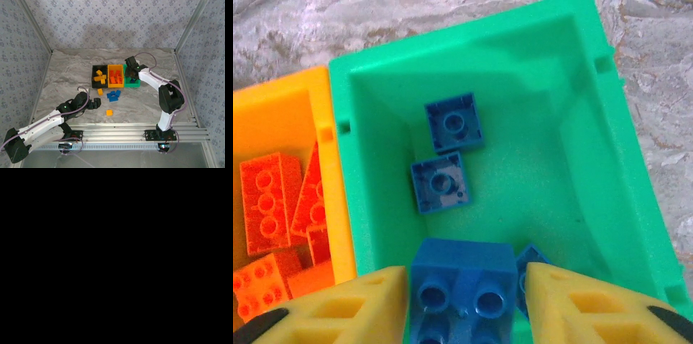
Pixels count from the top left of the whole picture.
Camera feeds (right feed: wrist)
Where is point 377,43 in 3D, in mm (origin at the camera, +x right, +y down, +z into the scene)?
(-67, -100, 216)

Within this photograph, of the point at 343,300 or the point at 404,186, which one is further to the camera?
the point at 404,186

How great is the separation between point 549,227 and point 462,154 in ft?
0.241

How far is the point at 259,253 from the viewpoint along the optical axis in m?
0.190

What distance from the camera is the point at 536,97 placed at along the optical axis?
7.40 inches

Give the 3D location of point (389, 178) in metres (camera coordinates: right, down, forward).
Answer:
(-0.038, 0.003, 0.145)

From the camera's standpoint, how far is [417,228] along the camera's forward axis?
0.170 meters

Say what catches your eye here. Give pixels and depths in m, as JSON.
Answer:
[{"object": "green bin", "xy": [592, 165], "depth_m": 0.132}, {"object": "blue brick", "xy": [462, 283], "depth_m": 0.087}, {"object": "red bricks", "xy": [265, 201], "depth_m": 0.189}]

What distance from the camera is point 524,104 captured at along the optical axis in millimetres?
189

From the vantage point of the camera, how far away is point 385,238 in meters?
0.124

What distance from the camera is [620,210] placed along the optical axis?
0.113 metres

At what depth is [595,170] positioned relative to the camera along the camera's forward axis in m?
0.131

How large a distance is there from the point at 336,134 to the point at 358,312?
8.5cm

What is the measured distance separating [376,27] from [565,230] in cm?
20.4

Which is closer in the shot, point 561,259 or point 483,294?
point 483,294

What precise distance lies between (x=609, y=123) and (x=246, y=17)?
29.8cm

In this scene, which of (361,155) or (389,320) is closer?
(389,320)

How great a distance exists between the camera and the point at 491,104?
19.1 cm
